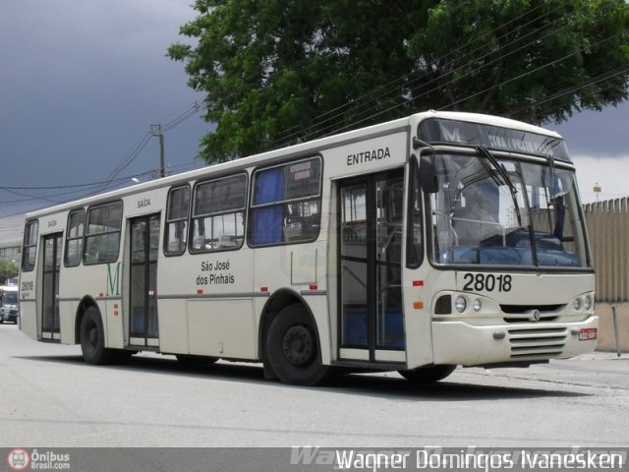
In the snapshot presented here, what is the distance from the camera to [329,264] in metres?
11.8

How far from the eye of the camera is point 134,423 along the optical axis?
8867 millimetres

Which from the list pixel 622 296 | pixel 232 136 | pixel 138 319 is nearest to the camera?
pixel 138 319

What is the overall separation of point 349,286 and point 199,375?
4471mm

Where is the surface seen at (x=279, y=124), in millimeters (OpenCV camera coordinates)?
(-966, -3090, 26906)

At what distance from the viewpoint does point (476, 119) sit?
11.1 m

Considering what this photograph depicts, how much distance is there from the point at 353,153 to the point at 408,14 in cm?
1474

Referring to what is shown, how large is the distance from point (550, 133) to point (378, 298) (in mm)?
2992

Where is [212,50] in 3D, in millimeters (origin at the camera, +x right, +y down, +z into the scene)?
(-3175, -5782, 30312)

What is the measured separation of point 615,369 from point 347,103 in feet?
40.8

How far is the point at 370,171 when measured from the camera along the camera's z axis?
447 inches

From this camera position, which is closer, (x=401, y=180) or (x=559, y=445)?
(x=559, y=445)

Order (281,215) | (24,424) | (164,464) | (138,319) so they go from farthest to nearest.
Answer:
(138,319) > (281,215) > (24,424) > (164,464)

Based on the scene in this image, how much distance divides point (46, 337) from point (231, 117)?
35.6 ft

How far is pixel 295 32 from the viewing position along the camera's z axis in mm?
28453

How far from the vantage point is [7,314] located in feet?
182

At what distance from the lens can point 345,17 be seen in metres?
26.7

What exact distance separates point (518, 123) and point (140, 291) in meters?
7.49

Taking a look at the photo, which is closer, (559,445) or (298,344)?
(559,445)

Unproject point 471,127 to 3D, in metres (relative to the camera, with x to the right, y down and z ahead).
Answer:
(1.77, -1.23, 10.99)

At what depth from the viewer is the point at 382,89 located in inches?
1011

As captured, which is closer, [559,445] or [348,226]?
[559,445]

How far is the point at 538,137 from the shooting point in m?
11.6
